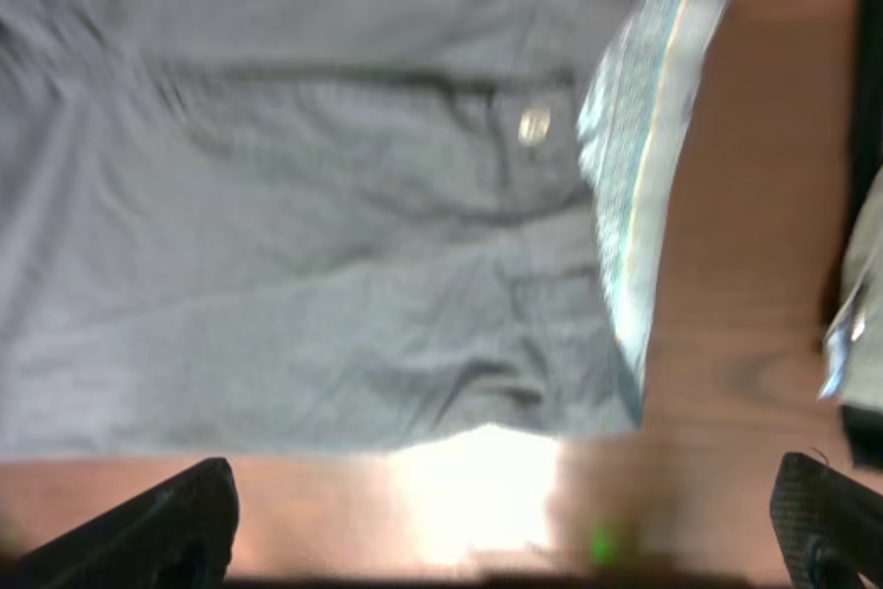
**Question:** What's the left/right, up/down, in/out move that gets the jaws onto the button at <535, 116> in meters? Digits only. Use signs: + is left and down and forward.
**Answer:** (-0.017, -0.041, 0.221)

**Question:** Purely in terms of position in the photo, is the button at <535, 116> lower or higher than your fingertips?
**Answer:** higher

